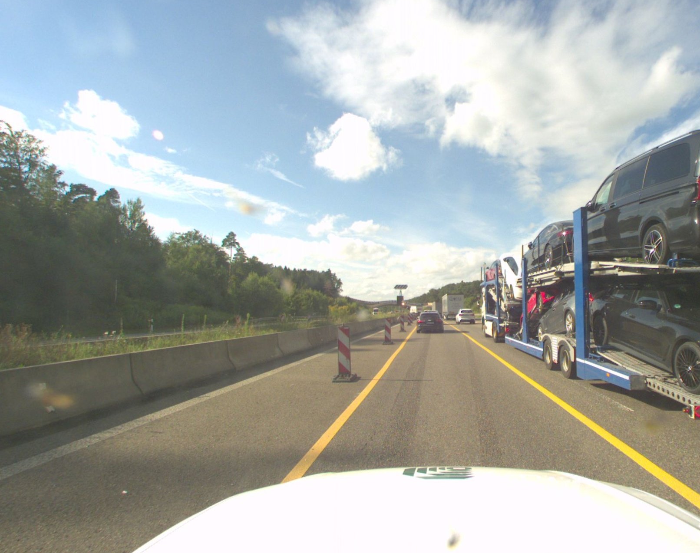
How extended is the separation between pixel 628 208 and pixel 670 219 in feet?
5.93

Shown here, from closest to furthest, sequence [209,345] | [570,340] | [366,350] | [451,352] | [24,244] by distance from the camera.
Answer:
[570,340] → [209,345] → [451,352] → [366,350] → [24,244]

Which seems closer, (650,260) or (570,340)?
(650,260)

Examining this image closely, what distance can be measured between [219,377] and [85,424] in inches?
149

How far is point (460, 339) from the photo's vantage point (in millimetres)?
21213

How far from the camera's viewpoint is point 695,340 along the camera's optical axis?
4.47 meters

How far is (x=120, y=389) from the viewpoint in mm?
8099

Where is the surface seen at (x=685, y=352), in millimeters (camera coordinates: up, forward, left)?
(-961, 4696, -4360)

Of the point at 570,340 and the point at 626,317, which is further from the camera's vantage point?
the point at 570,340

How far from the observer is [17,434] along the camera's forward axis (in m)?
6.10

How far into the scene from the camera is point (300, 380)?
375 inches

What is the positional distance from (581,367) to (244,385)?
6.97 meters

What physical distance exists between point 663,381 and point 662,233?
2063 mm

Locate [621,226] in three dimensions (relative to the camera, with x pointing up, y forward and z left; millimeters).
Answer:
(923, 6925, -4939)

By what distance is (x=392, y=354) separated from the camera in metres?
14.6

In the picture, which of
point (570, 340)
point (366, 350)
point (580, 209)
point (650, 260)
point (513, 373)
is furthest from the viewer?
point (366, 350)

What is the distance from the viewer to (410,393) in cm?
750

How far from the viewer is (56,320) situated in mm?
35284

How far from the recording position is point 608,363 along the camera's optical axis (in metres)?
6.39

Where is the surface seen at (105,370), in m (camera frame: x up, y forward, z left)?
(-1.59, 7.92, 3.95)

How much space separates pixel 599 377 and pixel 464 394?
2.41 m

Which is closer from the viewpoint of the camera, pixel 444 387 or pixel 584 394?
pixel 584 394

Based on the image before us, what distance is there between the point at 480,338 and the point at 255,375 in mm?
13492
